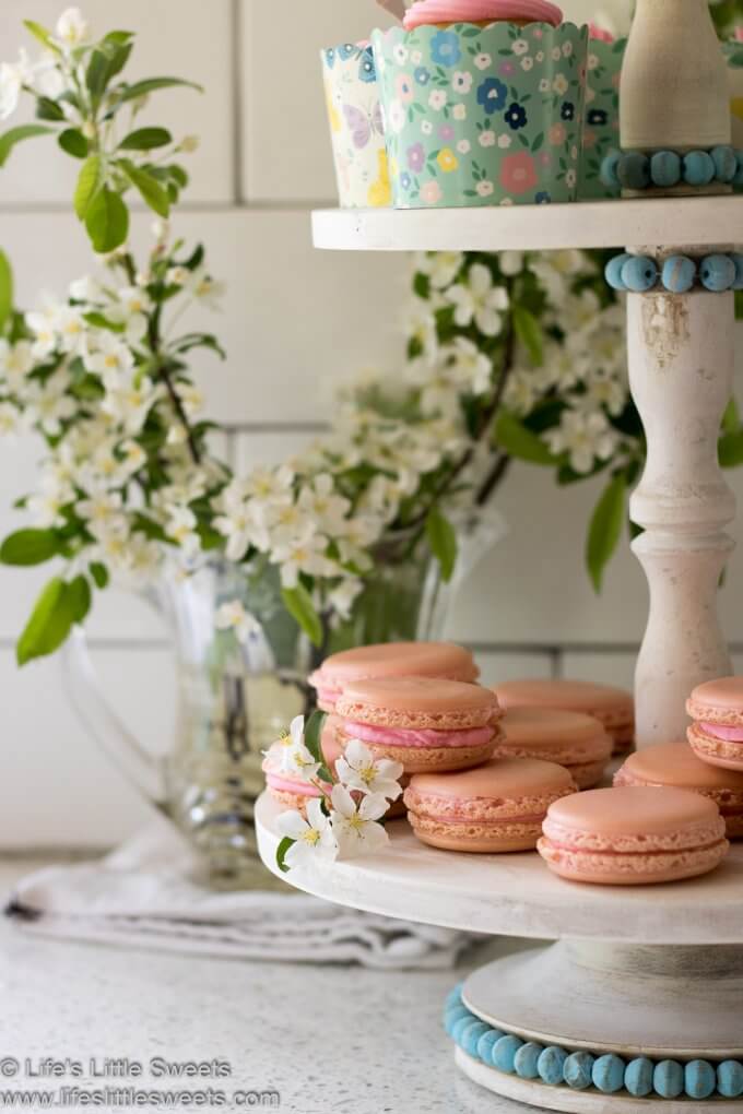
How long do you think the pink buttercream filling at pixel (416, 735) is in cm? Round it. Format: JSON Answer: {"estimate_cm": 4}
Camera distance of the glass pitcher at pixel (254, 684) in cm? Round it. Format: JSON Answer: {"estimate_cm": 88}
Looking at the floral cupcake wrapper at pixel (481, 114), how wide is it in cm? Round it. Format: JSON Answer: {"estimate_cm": 5}
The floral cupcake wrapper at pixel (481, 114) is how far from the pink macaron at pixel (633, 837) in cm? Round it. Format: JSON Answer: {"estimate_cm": 19}
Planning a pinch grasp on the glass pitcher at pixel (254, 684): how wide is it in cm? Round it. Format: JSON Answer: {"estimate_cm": 16}
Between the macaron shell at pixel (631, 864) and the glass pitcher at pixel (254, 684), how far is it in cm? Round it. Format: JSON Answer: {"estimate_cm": 24}
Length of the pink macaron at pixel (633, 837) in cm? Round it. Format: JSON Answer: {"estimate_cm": 5}
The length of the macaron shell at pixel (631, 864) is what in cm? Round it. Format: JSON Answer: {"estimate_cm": 5}
